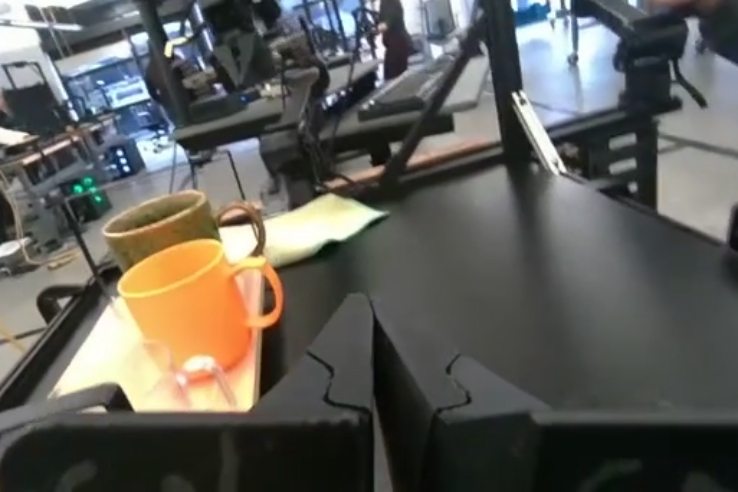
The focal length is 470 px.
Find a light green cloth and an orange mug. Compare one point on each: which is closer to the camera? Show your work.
Light green cloth: at (325, 223), depth: about 65.4 cm
Orange mug: at (177, 288), depth: about 32.1 cm
Comparison: 32.1 < 65.4
Answer: orange mug
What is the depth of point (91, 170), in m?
4.13
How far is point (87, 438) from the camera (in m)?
0.04
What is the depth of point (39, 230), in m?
3.89
